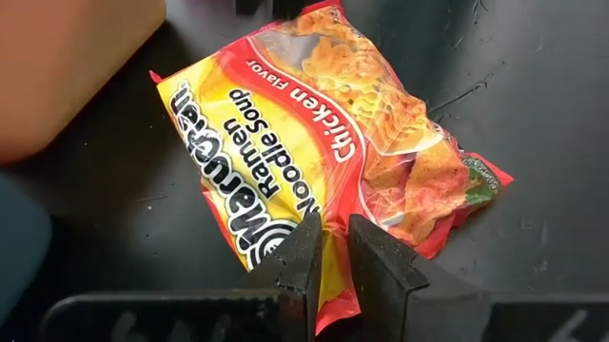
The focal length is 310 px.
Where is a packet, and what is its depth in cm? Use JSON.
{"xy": [311, 138], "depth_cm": 10.8}
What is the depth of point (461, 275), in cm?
11.1
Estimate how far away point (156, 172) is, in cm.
15.8
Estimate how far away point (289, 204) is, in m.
0.101
